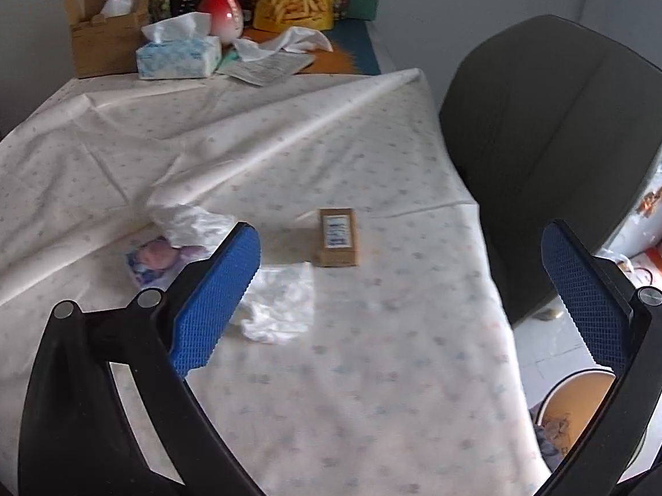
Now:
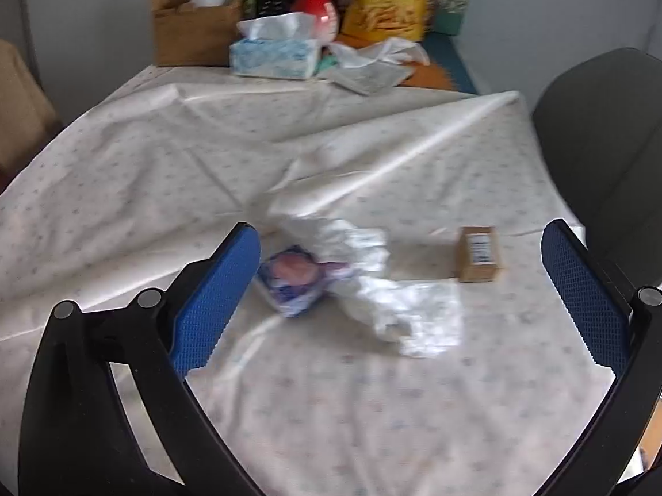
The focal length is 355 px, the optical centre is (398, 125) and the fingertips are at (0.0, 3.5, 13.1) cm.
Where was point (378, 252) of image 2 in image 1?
[219, 235]
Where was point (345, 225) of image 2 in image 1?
[200, 211]
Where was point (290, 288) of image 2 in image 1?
[151, 273]
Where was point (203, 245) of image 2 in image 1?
[91, 238]
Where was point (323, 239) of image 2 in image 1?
[175, 224]
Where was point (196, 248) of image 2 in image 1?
[86, 241]
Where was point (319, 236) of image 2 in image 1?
[173, 222]
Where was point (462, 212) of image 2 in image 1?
[335, 195]
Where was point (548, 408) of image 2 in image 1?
[413, 405]
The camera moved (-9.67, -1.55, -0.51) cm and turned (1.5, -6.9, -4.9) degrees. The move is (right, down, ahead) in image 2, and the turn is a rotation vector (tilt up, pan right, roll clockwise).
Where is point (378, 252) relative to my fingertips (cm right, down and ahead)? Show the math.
Match in image 1: (219, 235)
Lens distortion: too large to triangulate
Estimated depth ≈ 25.3 cm
Right of the camera ≈ -1.5 cm
Down from the camera ≈ 9.5 cm
From the fingertips = (right, down, depth) − fingertips = (-1.5, 9.5, 25.3) − (0.0, 3.5, 13.1) = (-1.5, 6.0, 12.2) cm
If I closed now, would that point be between the fingertips? no
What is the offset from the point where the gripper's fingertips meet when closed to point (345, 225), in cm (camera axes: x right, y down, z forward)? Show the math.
Match in image 1: (200, 211)
Lens distortion: too large to triangulate
Estimated depth ≈ 27.7 cm
Right of the camera ≈ -4.3 cm
Down from the camera ≈ 8.1 cm
From the fingertips = (right, down, depth) − fingertips = (-4.3, 8.1, 27.7) − (0.0, 3.5, 13.1) = (-4.3, 4.6, 14.6) cm
If I closed now, would that point be between the fingertips? no
